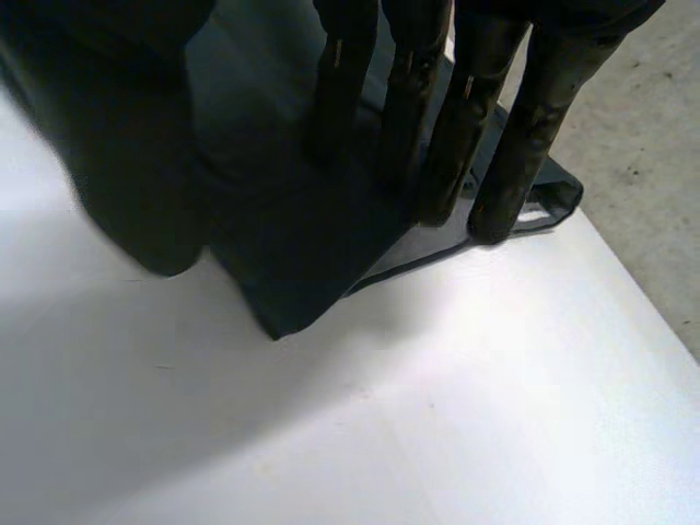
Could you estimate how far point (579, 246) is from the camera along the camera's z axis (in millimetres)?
523

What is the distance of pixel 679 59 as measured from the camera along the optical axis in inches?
20.19

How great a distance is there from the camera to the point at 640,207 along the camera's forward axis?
0.552 meters

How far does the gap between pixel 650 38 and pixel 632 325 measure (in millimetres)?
356

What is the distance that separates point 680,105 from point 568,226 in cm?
19.3

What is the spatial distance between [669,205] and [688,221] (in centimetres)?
2.8

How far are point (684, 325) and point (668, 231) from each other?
11.9 cm

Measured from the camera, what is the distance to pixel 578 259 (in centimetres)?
50.4

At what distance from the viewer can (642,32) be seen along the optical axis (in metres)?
0.535

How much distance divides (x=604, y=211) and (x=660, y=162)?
0.084 meters

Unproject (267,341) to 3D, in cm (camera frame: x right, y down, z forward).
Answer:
(-5.0, 5.3, 27.4)

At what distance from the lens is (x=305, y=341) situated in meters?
0.285

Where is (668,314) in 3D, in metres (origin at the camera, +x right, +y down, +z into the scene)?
(0.408, 0.070, 0.540)

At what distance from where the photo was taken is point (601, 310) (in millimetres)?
472

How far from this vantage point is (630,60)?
1.788 feet

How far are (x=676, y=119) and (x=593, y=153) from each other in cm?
9.4

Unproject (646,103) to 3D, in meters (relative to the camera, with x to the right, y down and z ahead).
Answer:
(0.379, -0.196, 0.537)

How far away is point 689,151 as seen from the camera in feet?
1.685
